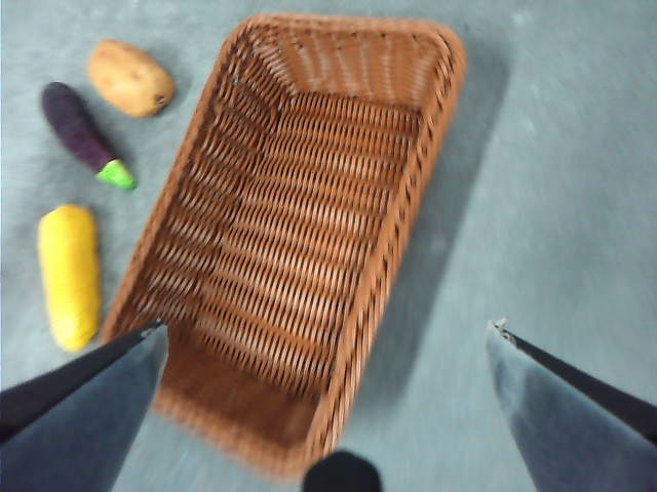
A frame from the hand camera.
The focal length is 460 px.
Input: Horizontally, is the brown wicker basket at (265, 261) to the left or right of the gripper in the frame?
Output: left
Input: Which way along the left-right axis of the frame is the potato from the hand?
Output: left
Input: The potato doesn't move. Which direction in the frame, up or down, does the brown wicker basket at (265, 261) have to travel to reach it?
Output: up
